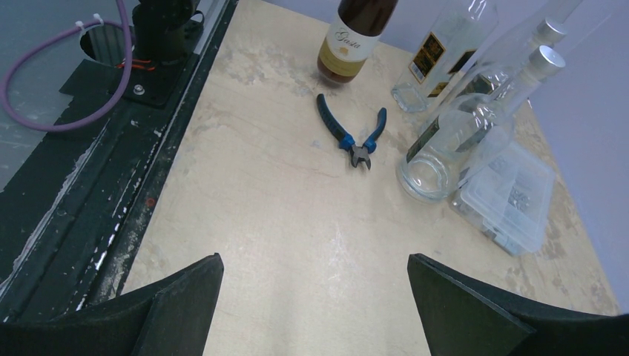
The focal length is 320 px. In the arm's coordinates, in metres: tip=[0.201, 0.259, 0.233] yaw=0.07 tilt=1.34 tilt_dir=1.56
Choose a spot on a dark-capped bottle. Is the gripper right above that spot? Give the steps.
Dark-capped bottle: pixel (339, 41)
Spot straight below the gripper: (246, 335)
Error right in the image: about 0.077 m
Error up in the image: about 0.387 m
Image right, in the arm's axes = (cos(yaw), sin(yaw)) = (cos(0.07), sin(0.07)) = (0.998, 0.070)
Image up, in the arm's axes = (-sin(yaw), cos(yaw)) = (-0.070, 0.998)
Move = error right * image right + error up * image up = 0.077 * (0.998, 0.070) + 0.387 * (-0.070, 0.998) = (0.050, 0.392) m
Target = tip + move = (0.201, 0.259) + (0.050, 0.392) = (0.251, 0.651) m
Length of the move = sqrt(0.050^2 + 0.392^2) = 0.395 m
Lined up (within 0.02 m)? 0.395 >= 0.02, so no
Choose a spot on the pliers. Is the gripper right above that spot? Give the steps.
Pliers: pixel (359, 152)
Spot straight below the gripper: (246, 335)
Error right in the image: about 0.135 m
Error up in the image: about 0.252 m
Image right, in the arm's axes = (cos(yaw), sin(yaw)) = (cos(0.07), sin(0.07)) = (0.998, 0.070)
Image up, in the arm's axes = (-sin(yaw), cos(yaw)) = (-0.070, 0.998)
Move = error right * image right + error up * image up = 0.135 * (0.998, 0.070) + 0.252 * (-0.070, 0.998) = (0.117, 0.261) m
Target = tip + move = (0.201, 0.259) + (0.117, 0.261) = (0.318, 0.520) m
Length of the move = sqrt(0.117^2 + 0.261^2) = 0.286 m
Lined up (within 0.02 m)? 0.286 >= 0.02, so no
